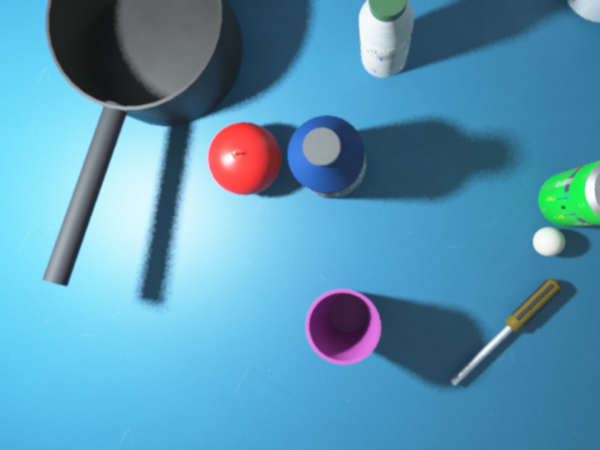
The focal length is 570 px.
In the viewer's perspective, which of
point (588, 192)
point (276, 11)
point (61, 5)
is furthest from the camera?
point (276, 11)

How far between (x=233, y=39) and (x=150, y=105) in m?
0.111

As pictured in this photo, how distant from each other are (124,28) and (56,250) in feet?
0.870

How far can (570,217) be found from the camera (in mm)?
490

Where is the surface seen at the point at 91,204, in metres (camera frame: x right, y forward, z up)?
(-0.189, 0.512, 0.018)

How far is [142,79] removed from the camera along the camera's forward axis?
0.613 metres

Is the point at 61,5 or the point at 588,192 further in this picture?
the point at 61,5

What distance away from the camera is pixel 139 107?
517 millimetres

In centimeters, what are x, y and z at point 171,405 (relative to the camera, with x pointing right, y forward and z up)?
(-13.8, 60.7, -19.4)

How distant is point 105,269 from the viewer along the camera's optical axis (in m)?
0.619

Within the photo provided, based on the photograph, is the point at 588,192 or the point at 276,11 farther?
the point at 276,11

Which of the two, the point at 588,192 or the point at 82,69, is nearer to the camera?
the point at 588,192

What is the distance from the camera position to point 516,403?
561mm

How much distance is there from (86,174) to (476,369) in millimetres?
419

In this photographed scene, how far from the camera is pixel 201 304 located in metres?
0.604

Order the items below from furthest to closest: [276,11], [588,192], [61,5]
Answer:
1. [276,11]
2. [61,5]
3. [588,192]

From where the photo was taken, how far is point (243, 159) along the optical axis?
53.3 centimetres

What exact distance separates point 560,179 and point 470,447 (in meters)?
0.278

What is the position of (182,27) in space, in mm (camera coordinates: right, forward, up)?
(-126, 608, 212)

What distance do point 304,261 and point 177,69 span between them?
24.6 cm

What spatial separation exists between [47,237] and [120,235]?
8.5cm

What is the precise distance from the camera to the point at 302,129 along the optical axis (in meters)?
0.488

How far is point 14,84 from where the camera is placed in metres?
0.636
